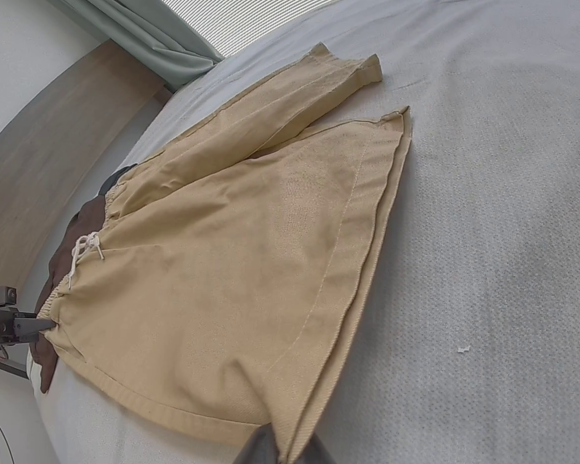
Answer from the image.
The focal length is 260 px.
[INFO] closer one (the spot at (368, 413), the spot at (110, 92)): the spot at (368, 413)
[INFO] the spot at (240, 331) distance to camera: 13.6 cm
[INFO] further back: the spot at (516, 369) or the spot at (252, 300): the spot at (252, 300)
[INFO] deeper of the spot at (227, 130) and the spot at (58, 202): the spot at (58, 202)
[INFO] 3D dist the spot at (58, 202) to the spot at (368, 413): 115.2 cm
